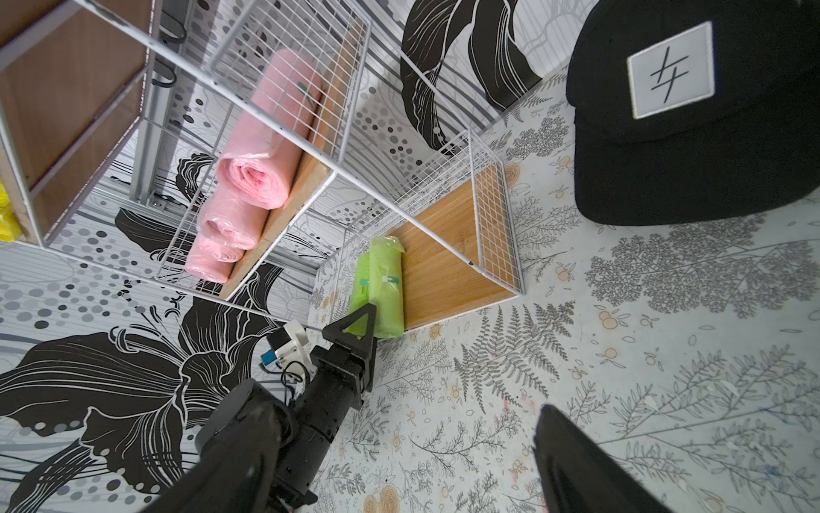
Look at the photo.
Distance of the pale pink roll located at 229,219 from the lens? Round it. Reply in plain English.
From the lens, the pale pink roll located at 229,219 is about 24 cm away.

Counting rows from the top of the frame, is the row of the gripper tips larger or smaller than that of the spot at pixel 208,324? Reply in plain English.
The row number is larger for the gripper tips.

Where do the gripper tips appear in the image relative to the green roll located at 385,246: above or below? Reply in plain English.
In the image, the gripper tips are below the green roll located at 385,246.

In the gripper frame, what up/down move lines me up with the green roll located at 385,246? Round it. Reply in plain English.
For the arm to point straight at the green roll located at 385,246, its up/down shift in the end effector's frame is 12 cm down.

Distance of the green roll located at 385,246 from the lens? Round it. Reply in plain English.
From the lens, the green roll located at 385,246 is about 49 cm away.

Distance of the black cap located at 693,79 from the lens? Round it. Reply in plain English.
From the lens, the black cap located at 693,79 is about 22 cm away.

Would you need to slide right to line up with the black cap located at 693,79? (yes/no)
yes

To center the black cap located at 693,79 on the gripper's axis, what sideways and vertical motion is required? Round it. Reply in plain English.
The sideways and vertical offset from the gripper's axis to the black cap located at 693,79 is 22 cm right and 10 cm up.

